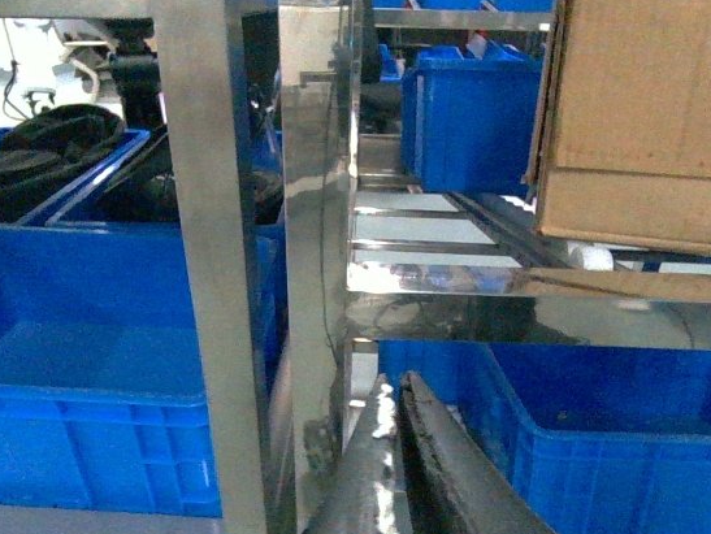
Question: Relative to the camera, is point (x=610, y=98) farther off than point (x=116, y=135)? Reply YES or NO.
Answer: NO

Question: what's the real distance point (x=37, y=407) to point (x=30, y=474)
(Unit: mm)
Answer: 90

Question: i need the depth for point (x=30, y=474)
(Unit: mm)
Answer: 485

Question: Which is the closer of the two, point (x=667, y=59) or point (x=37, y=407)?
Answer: point (x=667, y=59)

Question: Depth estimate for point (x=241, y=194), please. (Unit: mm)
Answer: 307

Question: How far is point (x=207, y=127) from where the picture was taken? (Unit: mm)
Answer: 286

